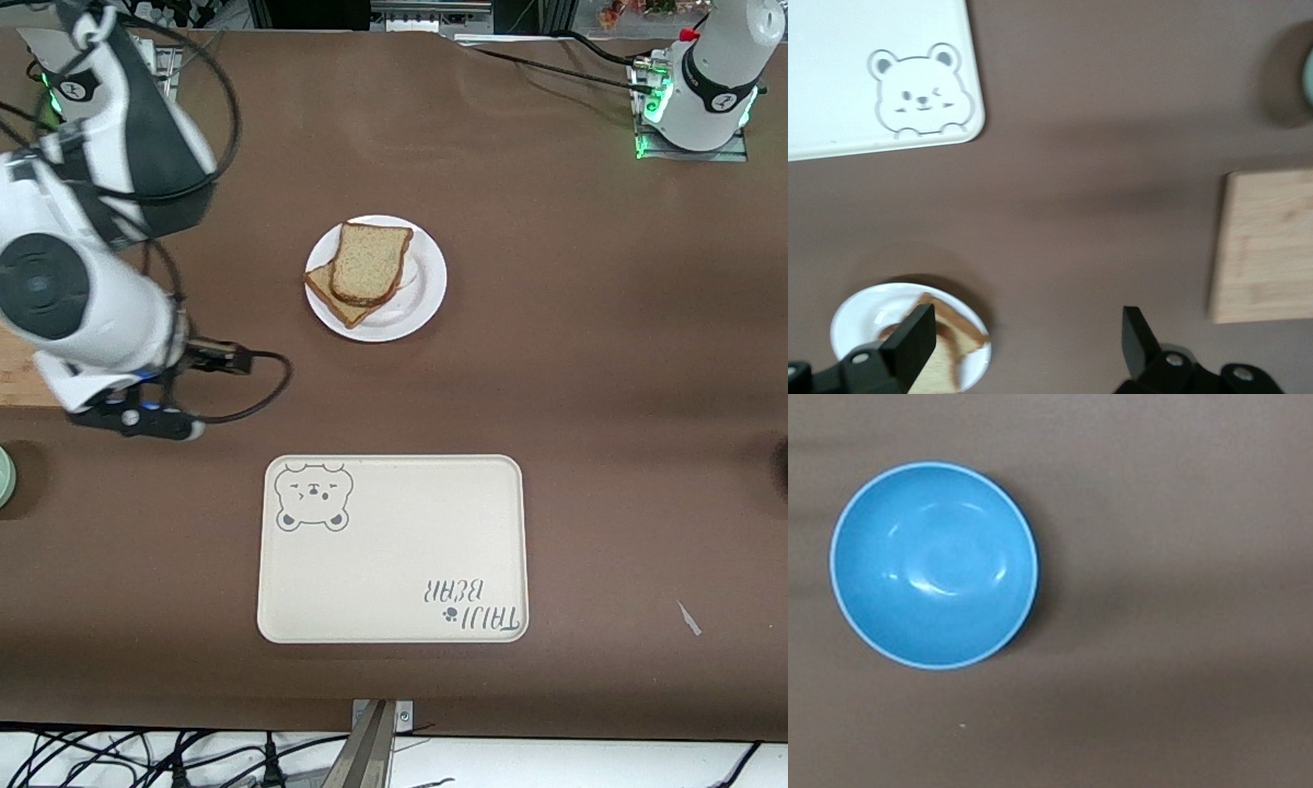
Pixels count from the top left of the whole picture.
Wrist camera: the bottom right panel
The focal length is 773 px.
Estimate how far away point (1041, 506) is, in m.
0.538
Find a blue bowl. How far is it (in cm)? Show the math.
Pixel: (931, 565)
Endpoints: (935, 462), (935, 669)
Apparent size = 669 − 462 = 207 px
Actual size ≈ 13.5 cm
Depth = focal length × actual size ÷ apparent size = 773 × 13.5 ÷ 207 = 50.4 cm
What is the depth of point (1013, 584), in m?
0.522
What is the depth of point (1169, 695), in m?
0.551
